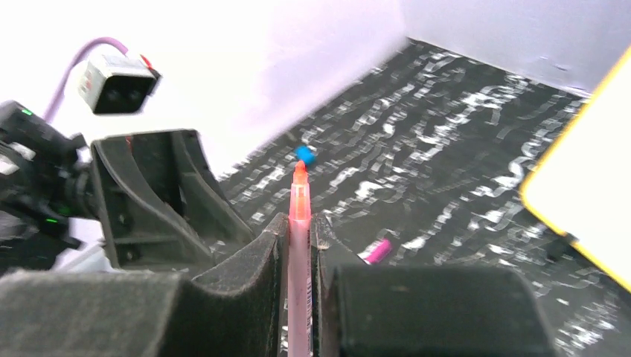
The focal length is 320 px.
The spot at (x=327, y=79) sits 72.4 cm from the camera.
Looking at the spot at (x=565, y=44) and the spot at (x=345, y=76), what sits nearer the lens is the spot at (x=565, y=44).
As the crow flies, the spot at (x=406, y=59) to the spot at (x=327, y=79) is 17.9 cm.
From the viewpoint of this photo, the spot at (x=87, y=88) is 23.6 cm away.
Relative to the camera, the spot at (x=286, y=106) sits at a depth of 70.9 cm.
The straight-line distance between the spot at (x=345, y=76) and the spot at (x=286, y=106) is 15.3 cm.
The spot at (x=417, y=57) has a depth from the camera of 70.2 cm.
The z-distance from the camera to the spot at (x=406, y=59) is 71.2 cm.
